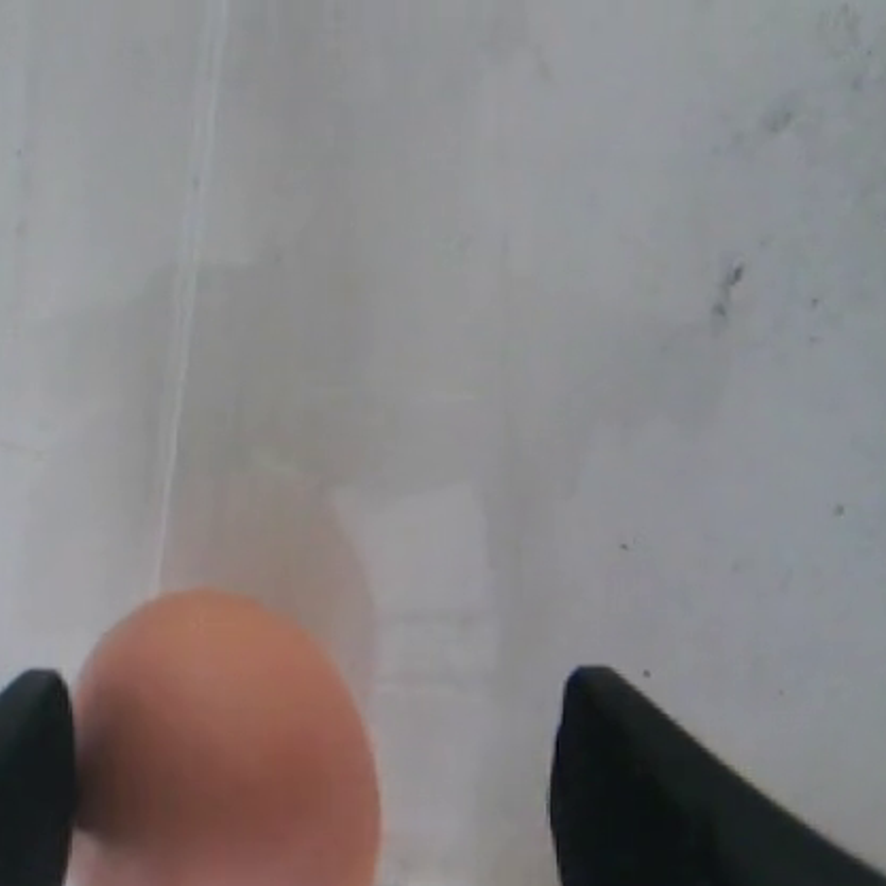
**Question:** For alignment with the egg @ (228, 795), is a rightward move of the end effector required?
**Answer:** no

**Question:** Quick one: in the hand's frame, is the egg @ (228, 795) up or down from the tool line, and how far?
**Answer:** 0.6 centimetres down

